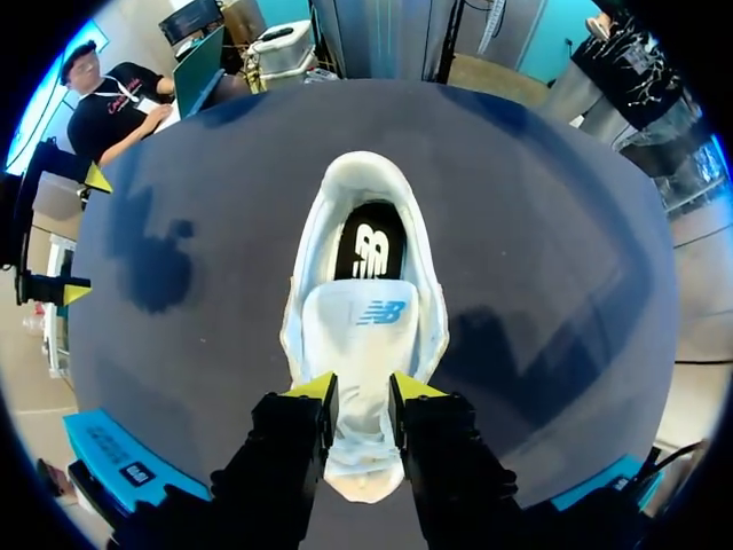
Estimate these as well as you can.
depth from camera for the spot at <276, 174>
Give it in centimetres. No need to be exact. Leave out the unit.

26

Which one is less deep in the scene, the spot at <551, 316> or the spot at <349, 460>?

spot at <349, 460>

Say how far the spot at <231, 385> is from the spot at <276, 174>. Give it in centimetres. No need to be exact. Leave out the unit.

25

